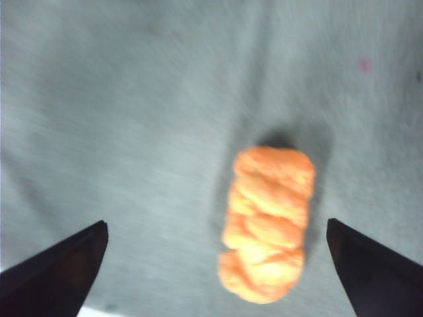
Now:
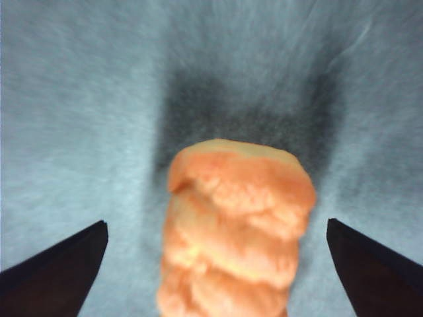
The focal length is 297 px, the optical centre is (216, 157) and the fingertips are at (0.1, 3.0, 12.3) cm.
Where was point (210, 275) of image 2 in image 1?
[257, 214]
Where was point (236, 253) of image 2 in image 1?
[273, 197]
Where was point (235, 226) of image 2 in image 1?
[271, 184]
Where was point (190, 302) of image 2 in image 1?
[245, 230]
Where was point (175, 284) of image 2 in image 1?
[236, 221]
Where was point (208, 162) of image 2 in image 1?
[257, 152]
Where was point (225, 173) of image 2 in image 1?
[266, 157]
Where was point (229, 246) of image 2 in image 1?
[268, 194]
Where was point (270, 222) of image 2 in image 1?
[290, 183]
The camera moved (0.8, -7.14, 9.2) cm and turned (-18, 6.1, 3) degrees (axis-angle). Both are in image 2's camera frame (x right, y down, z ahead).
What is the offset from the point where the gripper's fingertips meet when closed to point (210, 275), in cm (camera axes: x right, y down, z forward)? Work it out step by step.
In image 1: (257, 214)
Lens distortion: small
With the camera's turn undone = (257, 214) rotated by (18, -6.1, -3) degrees = (225, 118)
Parallax in y = 118 - 275 = -157 px
Pixels from centre = 118 - 157 = -39 px
Depth = (focal length * move down - pixels from centre * move ahead) / parallax = (297 * (-7.14) - (-39) * 9.2) / (-157) = (-2120.58 - (-358.8)) / (-157) = -1761.78 / (-157) = 11.2 cm
Right of the camera = (x - centre x) * depth / focal length = (210 - 216) * 11.2 / 297 = -0.2 cm
Down from the camera = (y - centre y) * depth / focal length = (275 - 157) * 11.2 / 297 = 4.4 cm
Offset = (right, down, depth) - fingertips = (-0.2, 4.4, 11.2) - (0.1, 3.0, 12.3) = (-0.3, 1.4, -1.1) cm
Between the fingers? yes
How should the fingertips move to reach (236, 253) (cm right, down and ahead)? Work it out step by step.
In image 1: (273, 197)
Lens distortion: small
With the camera's turn undone = (273, 197) rotated by (18, -6.1, -3) degrees = (240, 101)
Parallax in y = 101 - 253 = -152 px
Pixels from centre = 101 - 157 = -56 px
Depth = (focal length * move down - pixels from centre * move ahead) / parallax = (297 * (-7.14) - (-56) * 9.2) / (-152) = (-2120.58 - (-515.2)) / (-152) = -1605.38 / (-152) = 10.6 cm
Right of the camera = (x - centre x) * depth / focal length = (236 - 216) * 10.6 / 297 = 0.7 cm
Down from the camera = (y - centre y) * depth / focal length = (253 - 157) * 10.6 / 297 = 3.4 cm
Offset = (right, down, depth) - fingertips = (0.7, 3.4, 10.6) - (0.1, 3.0, 12.3) = (0.6, 0.4, -1.7) cm
Between the fingers? yes
